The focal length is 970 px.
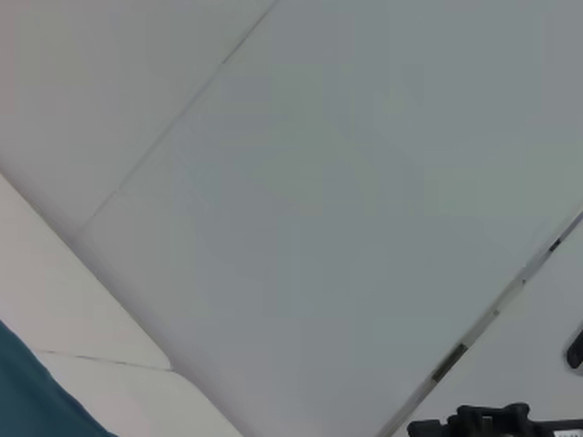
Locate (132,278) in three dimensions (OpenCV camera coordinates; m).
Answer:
(-0.162, 0.062, 0.993)

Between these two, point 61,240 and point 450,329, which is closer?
point 450,329

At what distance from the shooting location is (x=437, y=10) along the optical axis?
0.93 m

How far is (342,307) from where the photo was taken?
91.4 centimetres

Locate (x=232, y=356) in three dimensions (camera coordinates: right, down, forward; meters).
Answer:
(-0.057, 0.134, 0.943)

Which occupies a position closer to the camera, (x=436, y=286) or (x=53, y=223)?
(x=436, y=286)

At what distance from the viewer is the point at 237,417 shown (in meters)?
0.93

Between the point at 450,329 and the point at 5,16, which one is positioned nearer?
the point at 450,329

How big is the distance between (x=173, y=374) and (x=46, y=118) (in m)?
0.33

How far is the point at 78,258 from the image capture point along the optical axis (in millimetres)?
1009

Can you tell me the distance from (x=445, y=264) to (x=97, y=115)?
408mm

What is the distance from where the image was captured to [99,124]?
1.03 meters

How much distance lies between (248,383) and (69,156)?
317mm

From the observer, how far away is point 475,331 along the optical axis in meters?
0.87

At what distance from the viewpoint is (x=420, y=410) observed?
87.3cm

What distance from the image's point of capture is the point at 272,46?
3.215 ft

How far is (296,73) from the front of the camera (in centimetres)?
96.7

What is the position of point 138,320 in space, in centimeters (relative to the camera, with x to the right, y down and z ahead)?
(-15.3, 10.2, 97.9)

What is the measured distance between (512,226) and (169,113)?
14.66 inches

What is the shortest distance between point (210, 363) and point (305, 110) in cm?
26.6

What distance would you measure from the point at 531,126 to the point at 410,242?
6.04 inches
